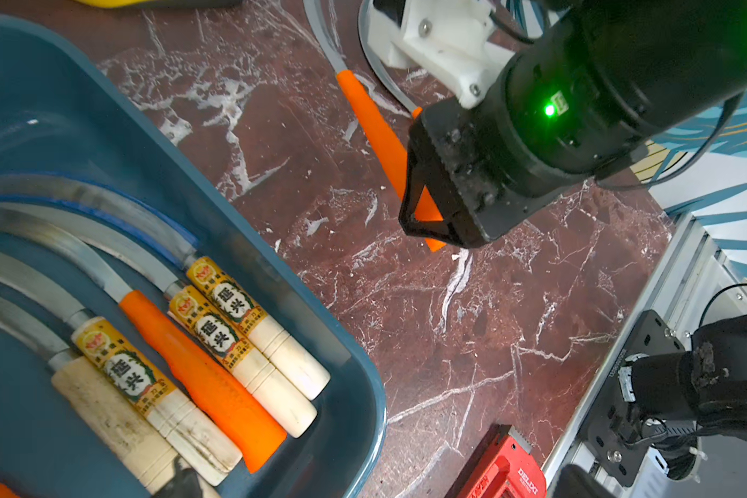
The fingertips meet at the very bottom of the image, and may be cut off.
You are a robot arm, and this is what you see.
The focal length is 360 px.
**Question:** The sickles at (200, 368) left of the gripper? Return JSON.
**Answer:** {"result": true}

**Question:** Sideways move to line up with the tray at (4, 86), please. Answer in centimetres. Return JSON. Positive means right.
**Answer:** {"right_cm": -24.8}

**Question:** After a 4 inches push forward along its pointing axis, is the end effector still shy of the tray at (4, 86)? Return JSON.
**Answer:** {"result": true}

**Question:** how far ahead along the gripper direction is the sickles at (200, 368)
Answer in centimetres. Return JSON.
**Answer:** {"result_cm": 13.2}

